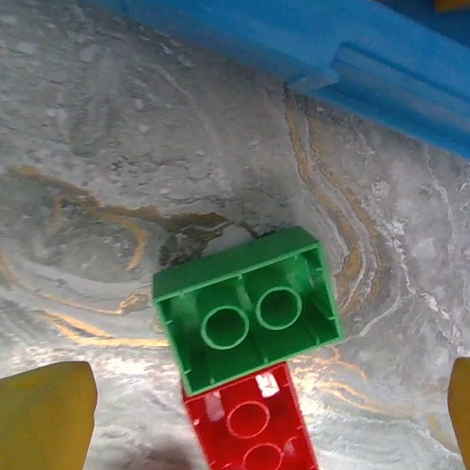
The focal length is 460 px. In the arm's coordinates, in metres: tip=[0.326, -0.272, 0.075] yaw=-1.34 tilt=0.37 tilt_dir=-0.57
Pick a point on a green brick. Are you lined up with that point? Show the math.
Green brick: at (247, 324)
Where the gripper would land: (235, 316)
Error right in the picture ≈ 0.003 m
Error up in the picture ≈ -0.002 m
Picture right, in the arm's axes = (cos(yaw), sin(yaw)) = (cos(-1.34), sin(-1.34)) = (0.229, -0.973)
Picture up, in the arm's axes = (-sin(yaw), cos(yaw)) = (0.973, 0.229)
Move = error right × picture right + error up × picture up = 0.003 × (0.229, -0.973) + (-0.002) × (0.973, 0.229) = (-0.001, -0.003) m
Target = tip + move = (0.326, -0.272) + (-0.001, -0.003) = (0.325, -0.275) m
Distance to move = √((-0.001)² + (-0.003)²) = 0.003 m
Lined up (within 0.02 m)? 0.003 < 0.02, so yes
